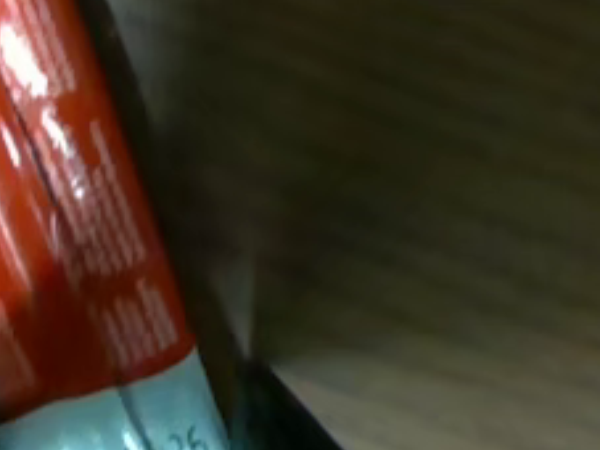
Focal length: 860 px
The range from the camera to pixel (321, 64) is 96 mm.
The camera's distance to pixel (273, 250) comes out to 104 mm.
The straight-line distance between pixel (593, 273) and pixel (403, 226) is 23 mm.
